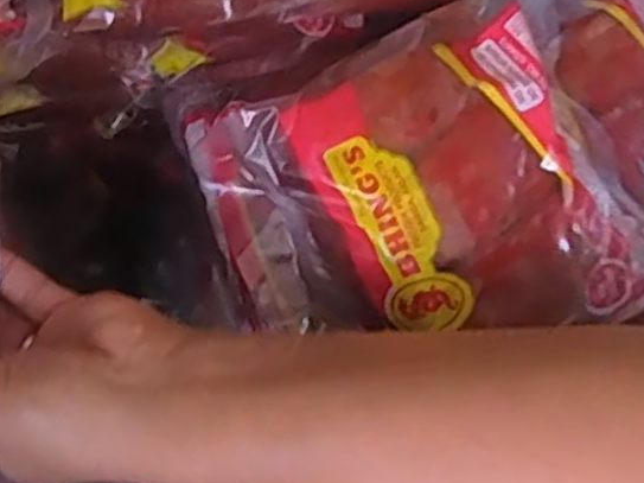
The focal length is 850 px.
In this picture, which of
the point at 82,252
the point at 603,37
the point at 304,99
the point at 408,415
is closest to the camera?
the point at 408,415

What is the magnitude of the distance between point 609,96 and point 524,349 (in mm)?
146

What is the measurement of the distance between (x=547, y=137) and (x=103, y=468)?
0.197 meters

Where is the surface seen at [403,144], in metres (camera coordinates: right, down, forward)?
(0.028, -0.036, 0.323)

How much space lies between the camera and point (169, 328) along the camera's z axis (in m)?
0.300

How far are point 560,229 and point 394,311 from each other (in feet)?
0.212

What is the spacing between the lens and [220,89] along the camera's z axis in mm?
394

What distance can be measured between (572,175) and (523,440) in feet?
0.427

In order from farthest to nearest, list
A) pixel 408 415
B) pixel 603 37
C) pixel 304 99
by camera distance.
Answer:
pixel 603 37, pixel 304 99, pixel 408 415

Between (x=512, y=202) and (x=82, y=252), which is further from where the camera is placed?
(x=82, y=252)

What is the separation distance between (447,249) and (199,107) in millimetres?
139

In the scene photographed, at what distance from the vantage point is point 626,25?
0.371m

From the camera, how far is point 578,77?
355mm

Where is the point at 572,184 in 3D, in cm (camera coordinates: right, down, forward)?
(8.7, -2.1, 33.5)

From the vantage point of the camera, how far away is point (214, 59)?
1.268 feet

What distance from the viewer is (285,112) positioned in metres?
0.320

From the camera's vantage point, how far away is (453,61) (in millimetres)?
336

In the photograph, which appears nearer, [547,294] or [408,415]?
[408,415]

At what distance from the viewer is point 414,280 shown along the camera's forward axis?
12.75 inches

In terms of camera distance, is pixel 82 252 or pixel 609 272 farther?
pixel 82 252

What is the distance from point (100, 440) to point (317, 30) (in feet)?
0.679

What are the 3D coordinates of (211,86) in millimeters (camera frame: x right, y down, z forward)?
(-52, -73, 394)

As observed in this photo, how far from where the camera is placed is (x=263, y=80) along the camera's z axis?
0.392 meters
